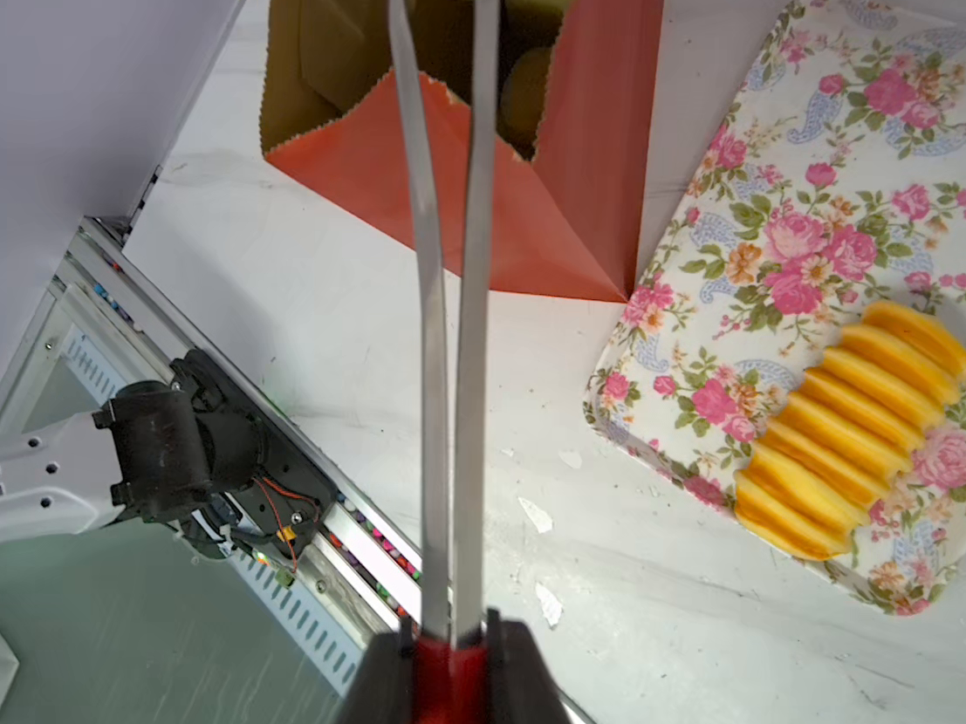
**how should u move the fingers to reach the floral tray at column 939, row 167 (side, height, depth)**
Right: 28.8 centimetres, then up: 1.2 centimetres, then forward: 28.7 centimetres.

